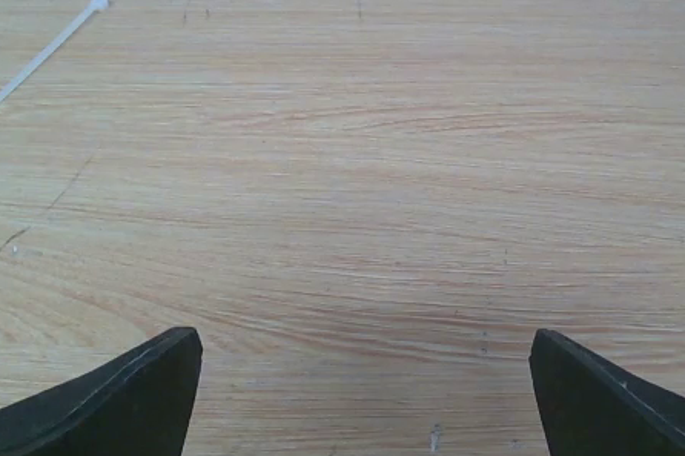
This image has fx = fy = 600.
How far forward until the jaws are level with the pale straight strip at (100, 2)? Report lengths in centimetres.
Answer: About 25.7 centimetres
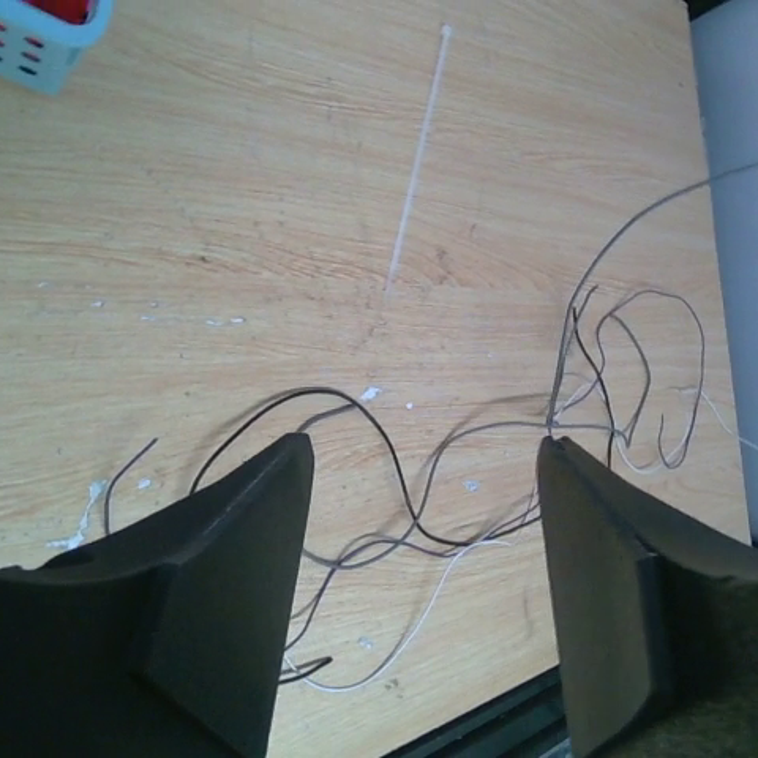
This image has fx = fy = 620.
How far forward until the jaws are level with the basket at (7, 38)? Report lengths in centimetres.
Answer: About 21.5 centimetres
